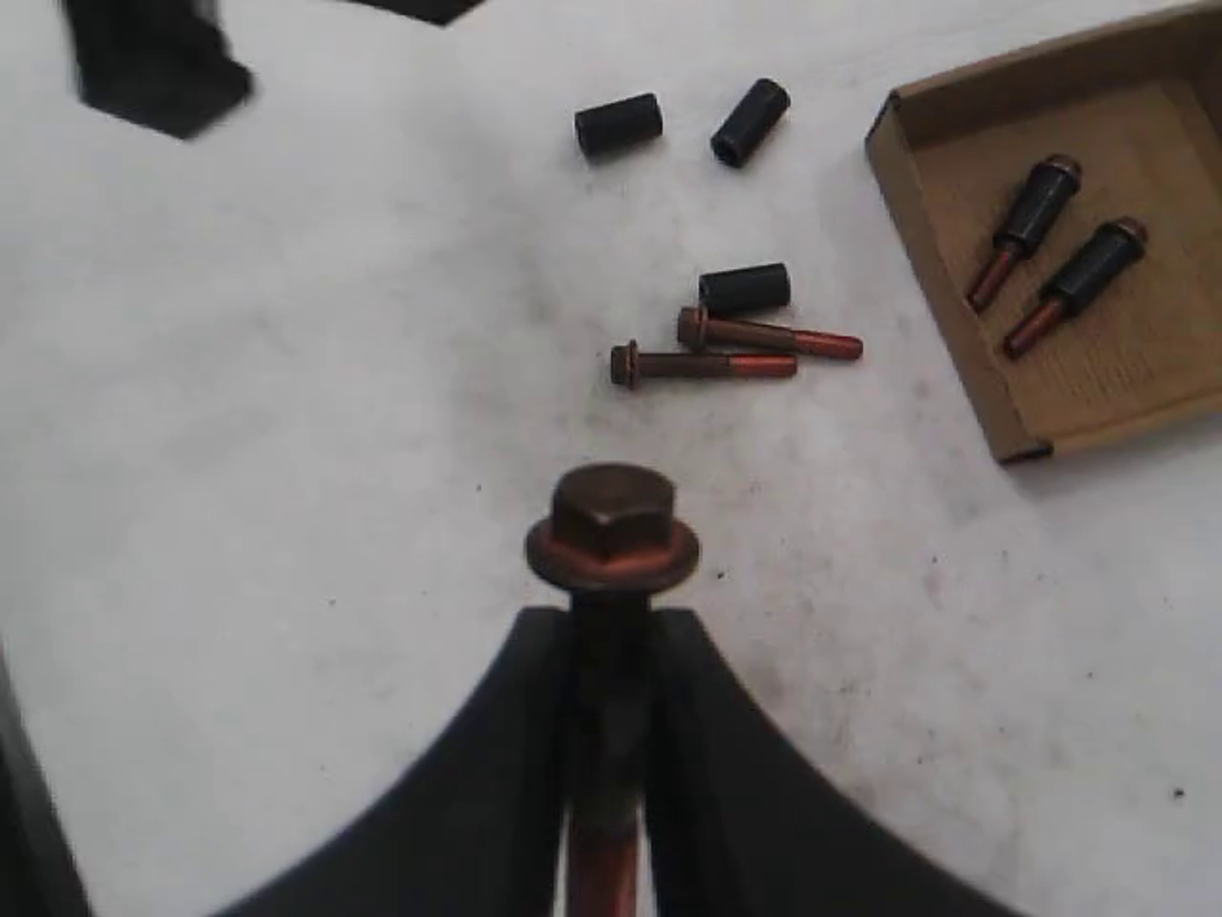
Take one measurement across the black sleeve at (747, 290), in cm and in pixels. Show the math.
Physical size ≈ 3.5 cm
Endpoints: (700, 298), (789, 284)
Size in pixels = √((789 − 700)² + (298 − 284)²) = 90 px
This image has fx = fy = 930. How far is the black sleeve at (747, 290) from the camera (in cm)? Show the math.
Depth = focal length × physical size ÷ size in pixels = 930 × 3.5 ÷ 90 = 36.2 cm
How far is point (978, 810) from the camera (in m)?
0.340
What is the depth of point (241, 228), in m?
0.385
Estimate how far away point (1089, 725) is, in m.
0.348
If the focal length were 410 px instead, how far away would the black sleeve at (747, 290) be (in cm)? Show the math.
Depth = focal length × physical size ÷ size in pixels = 410 × 3.5 ÷ 90 = 15.9 cm
